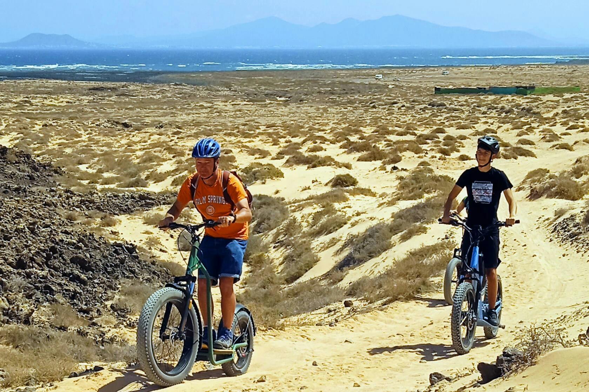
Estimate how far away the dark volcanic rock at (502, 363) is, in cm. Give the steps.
Endpoints: (480, 376), (523, 352)
Actual span ≈ 35.3 cm
Apparent span = √((523 − 480)² + (376 − 352)²) = 49 px
Focal length ≈ 660 px
Distance from the camera = focal length × actual span / apparent span = 660 × 35.3 / 49 = 475.5 cm
